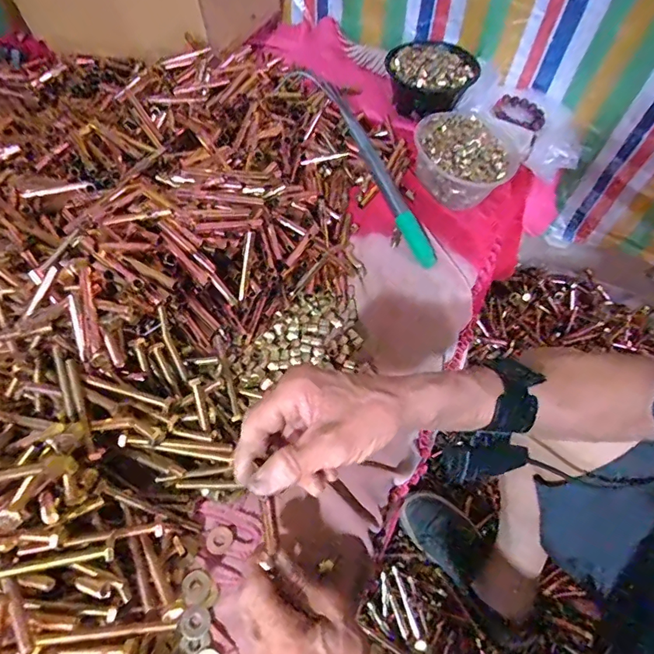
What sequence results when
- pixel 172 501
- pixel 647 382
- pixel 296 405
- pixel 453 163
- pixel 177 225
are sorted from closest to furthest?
pixel 296 405 → pixel 647 382 → pixel 172 501 → pixel 177 225 → pixel 453 163

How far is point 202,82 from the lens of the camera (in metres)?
0.691

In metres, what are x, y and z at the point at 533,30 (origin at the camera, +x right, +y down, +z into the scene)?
(0.363, -0.521, 0.803)

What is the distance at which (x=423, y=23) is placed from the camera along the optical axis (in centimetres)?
86.6

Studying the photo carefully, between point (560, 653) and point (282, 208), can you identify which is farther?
point (560, 653)

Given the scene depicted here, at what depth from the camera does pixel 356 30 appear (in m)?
0.926

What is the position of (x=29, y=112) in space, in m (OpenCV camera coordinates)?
(-0.482, -0.347, 0.740)

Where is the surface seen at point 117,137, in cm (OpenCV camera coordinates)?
(-30.0, -27.1, 65.2)

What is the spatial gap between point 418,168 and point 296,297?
0.303m

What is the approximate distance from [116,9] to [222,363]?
27.60 inches

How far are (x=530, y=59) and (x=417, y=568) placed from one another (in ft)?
3.083

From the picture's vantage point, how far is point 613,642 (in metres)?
0.711

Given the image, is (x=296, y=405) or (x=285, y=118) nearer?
(x=296, y=405)

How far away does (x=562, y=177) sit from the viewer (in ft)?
3.226

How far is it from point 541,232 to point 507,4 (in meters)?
0.492

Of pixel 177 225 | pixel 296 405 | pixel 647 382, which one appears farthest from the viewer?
pixel 177 225

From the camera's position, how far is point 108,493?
1.328ft

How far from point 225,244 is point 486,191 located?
39.1 cm

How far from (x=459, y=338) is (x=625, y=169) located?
639mm

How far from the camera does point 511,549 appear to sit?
0.611 meters

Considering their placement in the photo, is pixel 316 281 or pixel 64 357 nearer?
pixel 64 357

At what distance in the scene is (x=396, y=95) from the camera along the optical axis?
83.4 centimetres

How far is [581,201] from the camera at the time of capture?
1.042m
